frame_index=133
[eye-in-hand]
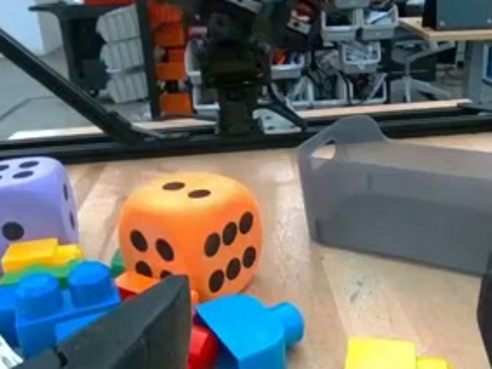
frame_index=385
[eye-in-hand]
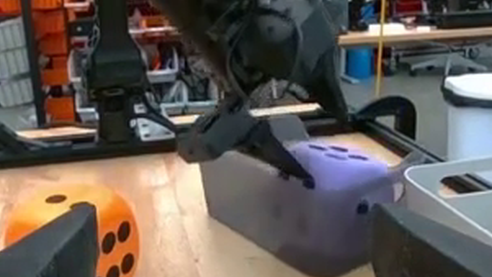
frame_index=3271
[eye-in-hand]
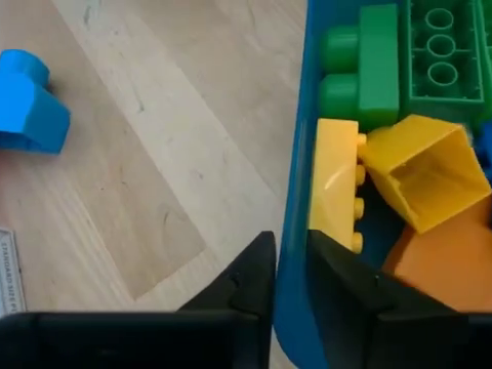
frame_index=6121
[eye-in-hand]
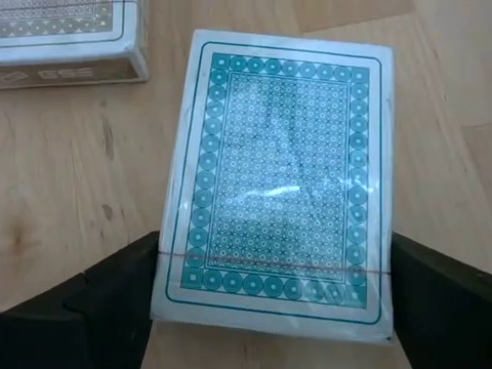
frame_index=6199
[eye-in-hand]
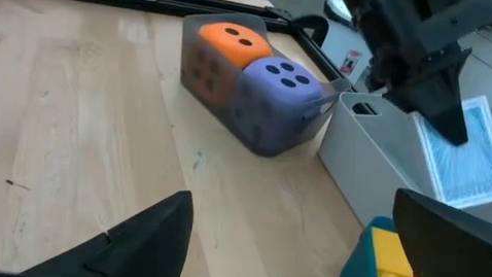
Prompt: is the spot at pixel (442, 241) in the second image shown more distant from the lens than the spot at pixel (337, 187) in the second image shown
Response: Nope

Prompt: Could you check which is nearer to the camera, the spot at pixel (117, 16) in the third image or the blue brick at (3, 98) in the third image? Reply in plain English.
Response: Comparing the spot at pixel (117, 16) in the third image with the blue brick at (3, 98) in the third image, the nearer to the camera is the blue brick at (3, 98) in the third image.

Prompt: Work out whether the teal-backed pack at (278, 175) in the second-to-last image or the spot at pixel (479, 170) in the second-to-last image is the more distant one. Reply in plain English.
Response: Of the teal-backed pack at (278, 175) in the second-to-last image and the spot at pixel (479, 170) in the second-to-last image, the one farther from the camera is the spot at pixel (479, 170) in the second-to-last image.

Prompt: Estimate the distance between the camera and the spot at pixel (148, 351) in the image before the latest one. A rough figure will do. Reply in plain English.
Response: The spot at pixel (148, 351) in the image before the latest one has a depth from the camera of 0.10 m.

